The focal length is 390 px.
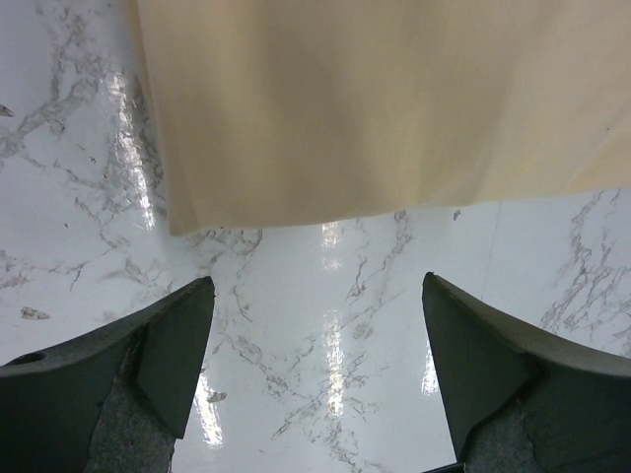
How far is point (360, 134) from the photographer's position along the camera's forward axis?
0.162 meters

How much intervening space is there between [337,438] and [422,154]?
0.203m

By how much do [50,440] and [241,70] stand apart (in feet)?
0.401

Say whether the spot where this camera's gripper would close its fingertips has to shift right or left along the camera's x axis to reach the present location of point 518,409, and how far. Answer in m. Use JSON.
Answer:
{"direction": "right", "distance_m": 0.042}

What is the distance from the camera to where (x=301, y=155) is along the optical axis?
0.516 feet

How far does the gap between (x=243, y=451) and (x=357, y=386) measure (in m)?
0.087

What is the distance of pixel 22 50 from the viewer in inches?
5.14

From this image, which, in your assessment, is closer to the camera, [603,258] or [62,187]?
[62,187]

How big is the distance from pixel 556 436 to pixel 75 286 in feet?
0.609

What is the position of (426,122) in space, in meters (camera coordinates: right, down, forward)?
(0.048, -0.053, 0.177)

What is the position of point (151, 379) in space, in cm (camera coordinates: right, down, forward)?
(-4.2, 3.5, 9.4)

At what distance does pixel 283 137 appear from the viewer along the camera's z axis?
0.500 feet

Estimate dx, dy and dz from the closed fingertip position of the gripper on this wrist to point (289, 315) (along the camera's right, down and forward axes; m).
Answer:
(-0.016, 0.024, 0.061)

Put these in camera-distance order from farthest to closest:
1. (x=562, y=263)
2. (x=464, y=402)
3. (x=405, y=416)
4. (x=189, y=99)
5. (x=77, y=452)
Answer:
(x=405, y=416), (x=562, y=263), (x=189, y=99), (x=464, y=402), (x=77, y=452)

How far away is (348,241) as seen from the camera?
198 millimetres

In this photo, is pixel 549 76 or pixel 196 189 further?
pixel 549 76

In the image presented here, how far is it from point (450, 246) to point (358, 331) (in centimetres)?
7.2

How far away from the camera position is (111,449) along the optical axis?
78 millimetres

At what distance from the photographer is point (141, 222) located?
0.548 ft

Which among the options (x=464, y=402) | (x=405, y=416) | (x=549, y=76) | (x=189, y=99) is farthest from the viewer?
(x=405, y=416)

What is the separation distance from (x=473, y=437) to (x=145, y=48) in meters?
0.163

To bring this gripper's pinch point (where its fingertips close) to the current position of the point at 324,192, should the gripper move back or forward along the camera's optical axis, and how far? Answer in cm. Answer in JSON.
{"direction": "forward", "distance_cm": 1.9}

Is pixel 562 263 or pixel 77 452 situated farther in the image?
pixel 562 263

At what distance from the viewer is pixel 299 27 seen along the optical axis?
0.139m

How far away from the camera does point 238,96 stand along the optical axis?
0.142m

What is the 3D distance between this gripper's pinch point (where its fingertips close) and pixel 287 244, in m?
0.046

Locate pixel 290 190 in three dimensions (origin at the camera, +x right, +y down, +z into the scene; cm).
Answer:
(-1.3, -2.0, 16.2)
